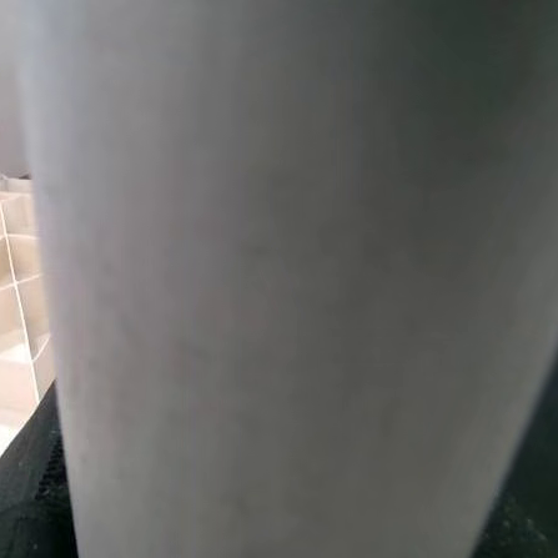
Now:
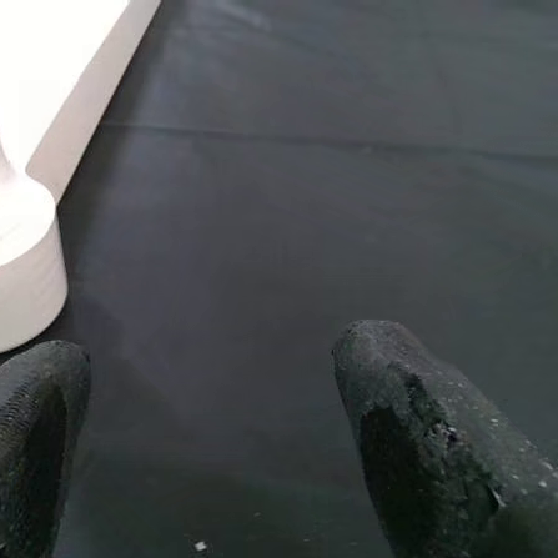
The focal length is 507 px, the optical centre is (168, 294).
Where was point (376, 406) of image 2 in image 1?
on the gripper
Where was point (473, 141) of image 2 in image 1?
out of view
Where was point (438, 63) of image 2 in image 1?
out of view
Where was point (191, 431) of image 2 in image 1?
out of view
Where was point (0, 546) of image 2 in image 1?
on the gripper
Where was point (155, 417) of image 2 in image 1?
out of view
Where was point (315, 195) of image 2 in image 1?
out of view
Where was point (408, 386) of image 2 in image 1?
on the gripper
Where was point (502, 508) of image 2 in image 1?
on the gripper
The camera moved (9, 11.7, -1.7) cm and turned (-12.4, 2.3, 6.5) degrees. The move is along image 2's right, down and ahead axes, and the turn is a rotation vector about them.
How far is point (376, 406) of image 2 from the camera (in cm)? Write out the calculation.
Match in image 1: it moves with the camera, so can't triangulate
Depth ~ 8.0 cm
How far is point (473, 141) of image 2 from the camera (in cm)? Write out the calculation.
Match in image 1: out of view, so can't triangulate
Depth ~ 28.4 cm
